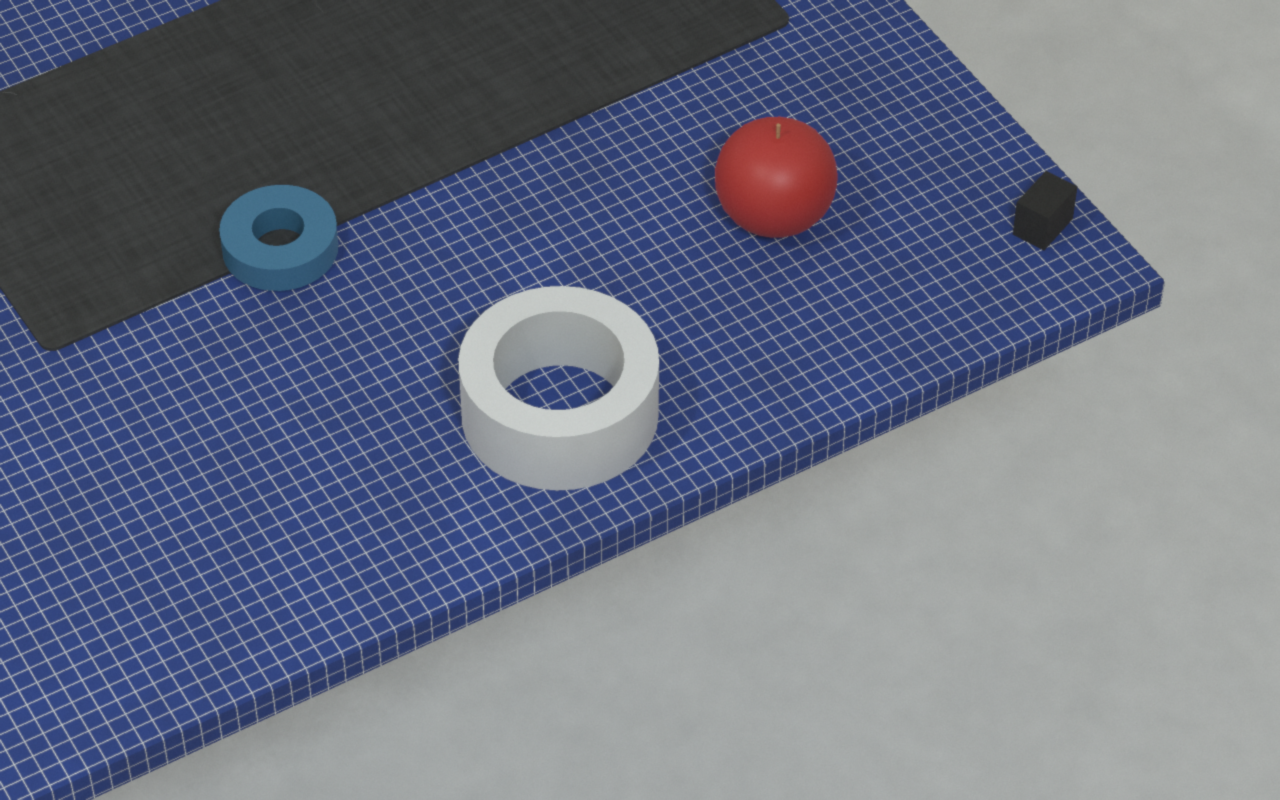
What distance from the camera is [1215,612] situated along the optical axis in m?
2.875

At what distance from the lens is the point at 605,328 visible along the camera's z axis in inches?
79.27

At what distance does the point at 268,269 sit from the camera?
6.810 ft

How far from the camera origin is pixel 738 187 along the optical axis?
6.830 feet

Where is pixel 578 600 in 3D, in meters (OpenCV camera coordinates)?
(-0.051, 0.167, 2.882)

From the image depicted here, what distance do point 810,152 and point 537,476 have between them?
0.885 feet

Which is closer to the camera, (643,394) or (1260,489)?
(643,394)

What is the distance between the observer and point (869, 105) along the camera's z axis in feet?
7.214

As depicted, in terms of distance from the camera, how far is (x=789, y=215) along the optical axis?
2082mm

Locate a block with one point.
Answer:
[1044,210]

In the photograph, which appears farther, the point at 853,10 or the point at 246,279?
the point at 853,10

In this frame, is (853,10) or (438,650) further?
(438,650)

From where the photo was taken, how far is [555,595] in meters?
2.885

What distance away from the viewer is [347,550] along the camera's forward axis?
196.4 cm

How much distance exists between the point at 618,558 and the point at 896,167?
818mm

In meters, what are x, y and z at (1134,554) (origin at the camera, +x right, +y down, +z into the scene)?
(0.418, 0.131, 2.915)

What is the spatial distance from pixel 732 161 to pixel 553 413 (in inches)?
8.63

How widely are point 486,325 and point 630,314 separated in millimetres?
84
